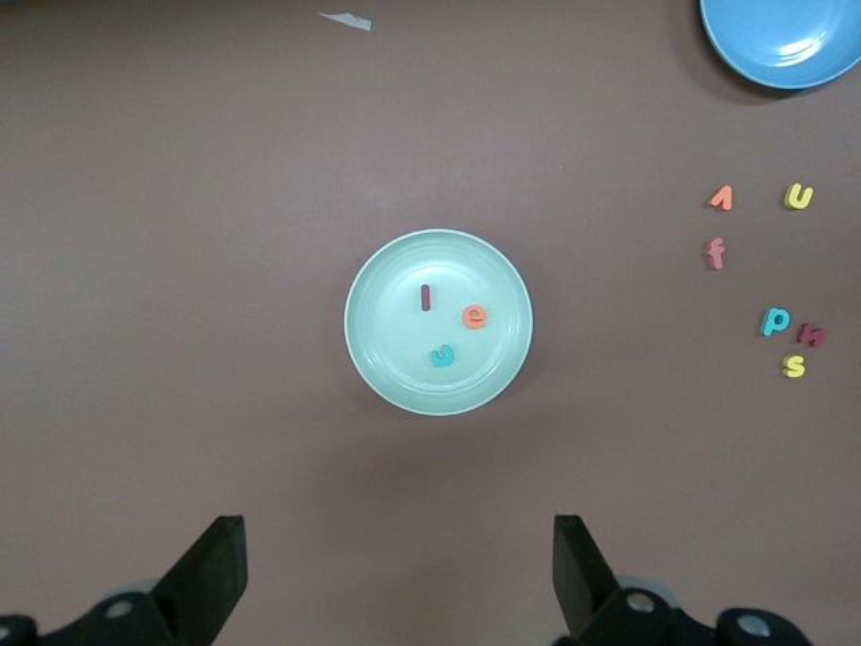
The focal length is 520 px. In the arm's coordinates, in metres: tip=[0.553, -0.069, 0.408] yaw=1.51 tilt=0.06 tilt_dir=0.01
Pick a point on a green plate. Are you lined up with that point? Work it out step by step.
Green plate: pixel (437, 315)
Going straight down, the gripper lands at: (423, 330)
Offset right in the picture ≈ 0.015 m
Offset up in the picture ≈ 0.016 m
Picture right, in the arm's axes = (cos(yaw), sin(yaw)) = (cos(1.51), sin(1.51)) = (0.061, 0.998)
Picture up, in the arm's axes = (-sin(yaw), cos(yaw)) = (-0.998, 0.061)
Move = offset right × picture right + offset up × picture up = 0.015 × (0.061, 0.998) + 0.016 × (-0.998, 0.061) = (-0.015, 0.016) m
Goal = tip + move = (0.553, -0.069) + (-0.015, 0.016) = (0.538, -0.053) m
Distance to move = √((-0.015)² + 0.016²) = 0.022 m
Lined up (within 0.02 m)? 0.022 ≥ 0.02, so no
